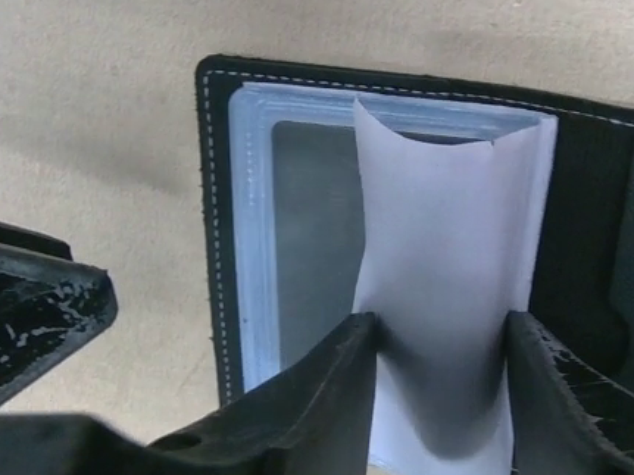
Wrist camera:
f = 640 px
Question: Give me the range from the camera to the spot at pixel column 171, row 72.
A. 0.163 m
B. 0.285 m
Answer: A

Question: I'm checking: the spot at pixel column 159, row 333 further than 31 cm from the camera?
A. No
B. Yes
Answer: A

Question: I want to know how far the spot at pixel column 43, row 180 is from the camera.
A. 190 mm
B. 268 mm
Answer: A

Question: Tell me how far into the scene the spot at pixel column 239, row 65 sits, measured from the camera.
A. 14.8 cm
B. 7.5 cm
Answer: A

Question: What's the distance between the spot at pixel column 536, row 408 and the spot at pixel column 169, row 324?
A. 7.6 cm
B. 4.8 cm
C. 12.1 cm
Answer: C

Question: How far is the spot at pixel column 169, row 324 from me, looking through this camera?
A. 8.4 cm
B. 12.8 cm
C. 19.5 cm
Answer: C

